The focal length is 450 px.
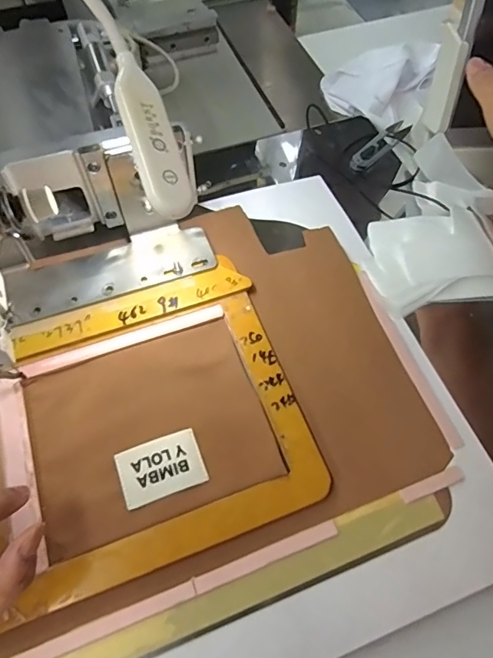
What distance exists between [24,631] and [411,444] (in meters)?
0.284

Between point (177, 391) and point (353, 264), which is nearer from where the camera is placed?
point (177, 391)

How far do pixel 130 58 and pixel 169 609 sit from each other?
1.122ft

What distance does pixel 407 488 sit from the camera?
1.060 ft

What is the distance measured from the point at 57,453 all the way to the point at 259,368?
163 mm

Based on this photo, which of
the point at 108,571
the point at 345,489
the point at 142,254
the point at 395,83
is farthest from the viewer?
the point at 395,83

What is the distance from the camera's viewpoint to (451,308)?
50.0 cm

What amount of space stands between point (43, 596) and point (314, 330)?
268 millimetres

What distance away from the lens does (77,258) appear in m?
0.405

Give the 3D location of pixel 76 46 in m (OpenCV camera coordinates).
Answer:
(-0.153, -0.253, 0.405)

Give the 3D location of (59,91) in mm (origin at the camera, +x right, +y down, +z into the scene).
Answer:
(-156, -199, 377)

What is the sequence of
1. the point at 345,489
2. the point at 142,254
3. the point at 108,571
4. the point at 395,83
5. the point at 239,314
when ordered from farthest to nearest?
1. the point at 395,83
2. the point at 142,254
3. the point at 239,314
4. the point at 345,489
5. the point at 108,571

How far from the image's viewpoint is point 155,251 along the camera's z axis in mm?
427

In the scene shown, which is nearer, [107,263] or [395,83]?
[107,263]

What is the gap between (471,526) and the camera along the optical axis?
31.1 cm

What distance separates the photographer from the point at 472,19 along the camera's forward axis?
0.385 meters

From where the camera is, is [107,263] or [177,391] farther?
[107,263]

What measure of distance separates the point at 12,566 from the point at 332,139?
0.488 meters

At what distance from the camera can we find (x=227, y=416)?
0.343 meters

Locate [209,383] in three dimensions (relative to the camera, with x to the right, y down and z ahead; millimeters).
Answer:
(-29, 43, 357)

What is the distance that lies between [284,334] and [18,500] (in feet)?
0.731

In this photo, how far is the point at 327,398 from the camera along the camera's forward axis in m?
0.358

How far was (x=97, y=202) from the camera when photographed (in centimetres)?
37.1
